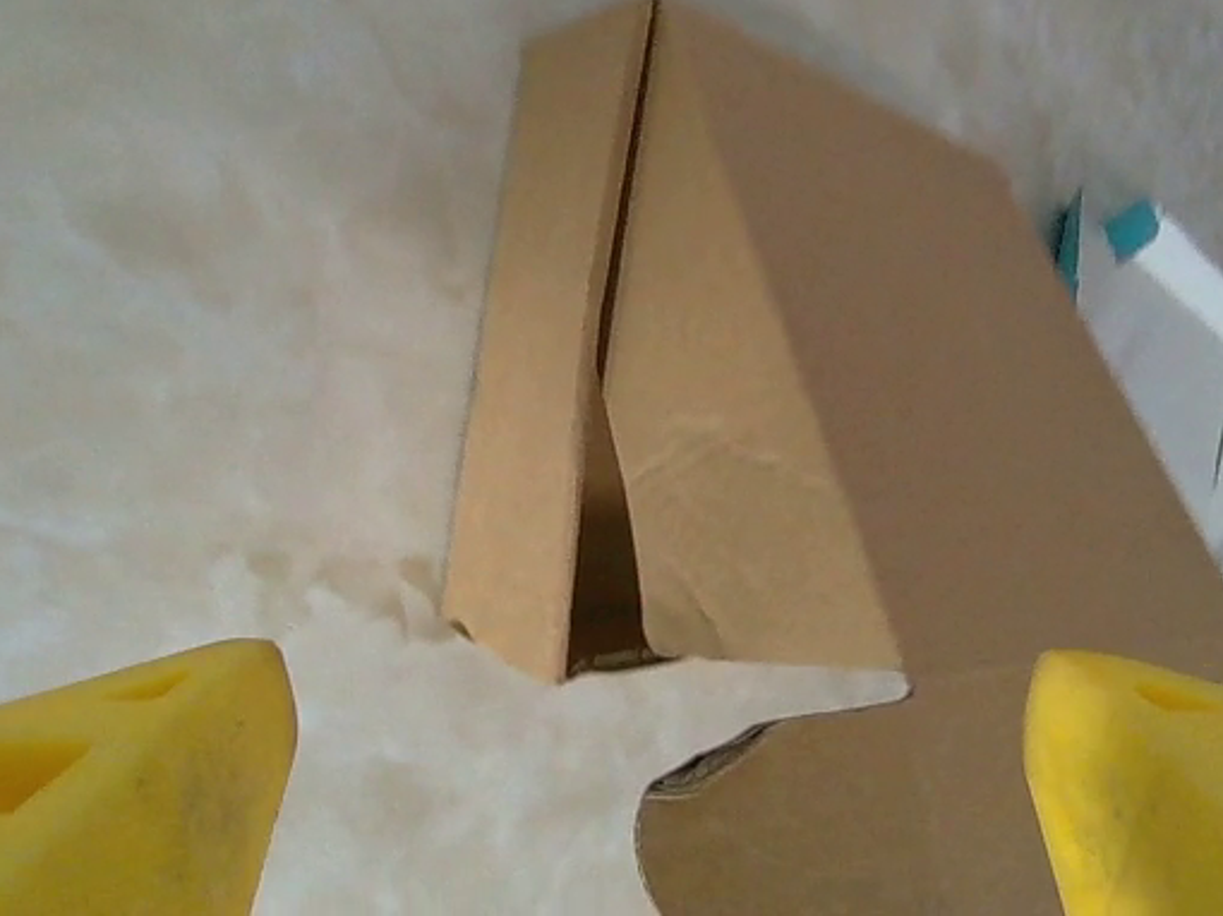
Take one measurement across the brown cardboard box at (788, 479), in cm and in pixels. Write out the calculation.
Actual size ≈ 17.6 cm
Opposite edges: (489, 647), (1078, 319)
Size in pixels = √((1078 − 489)² + (647 − 319)²) = 674 px
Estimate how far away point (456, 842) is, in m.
0.242
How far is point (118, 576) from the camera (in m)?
0.191
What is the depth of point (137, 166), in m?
0.190
